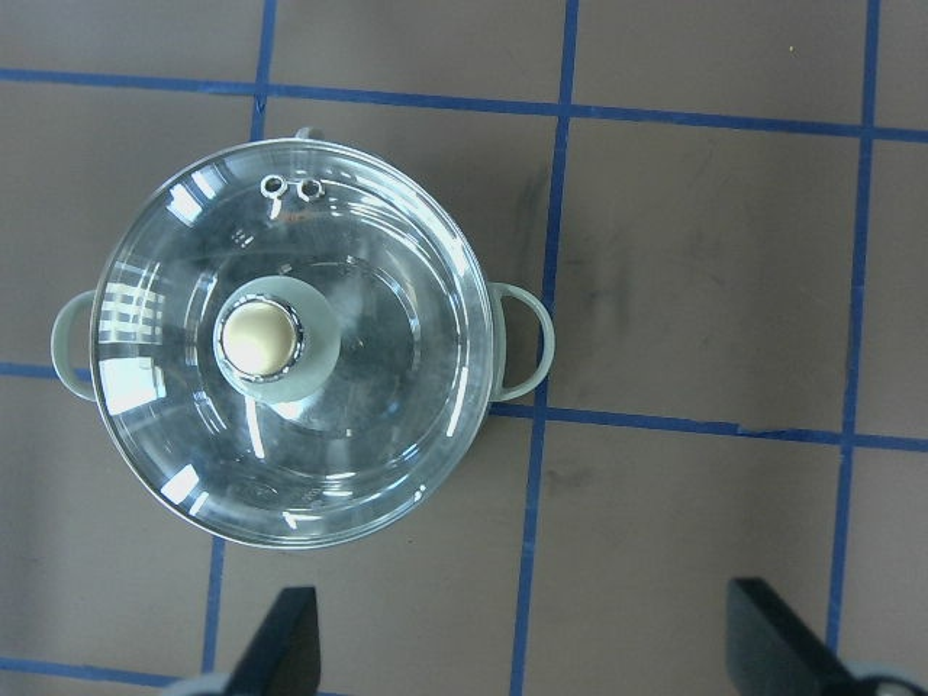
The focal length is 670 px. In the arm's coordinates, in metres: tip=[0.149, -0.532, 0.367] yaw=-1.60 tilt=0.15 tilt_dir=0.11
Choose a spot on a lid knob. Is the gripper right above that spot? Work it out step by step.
Lid knob: at (263, 332)
Where the gripper would land: (495, 448)
Error right in the picture ≈ -0.116 m
Error up in the picture ≈ 0.079 m
Picture right, in the arm's axes = (cos(yaw), sin(yaw)) = (cos(-1.60), sin(-1.60)) = (-0.029, -1.000)
Picture up, in the arm's axes = (-sin(yaw), cos(yaw)) = (1.000, -0.029)
Move = error right × picture right + error up × picture up = -0.116 × (-0.029, -1.000) + 0.079 × (1.000, -0.029) = (0.082, 0.114) m
Target = tip + move = (0.149, -0.532) + (0.082, 0.114) = (0.231, -0.418) m
Distance to move = √(0.082² + 0.114²) = 0.140 m
Lined up (within 0.02 m)? 0.140 ≥ 0.02, so no
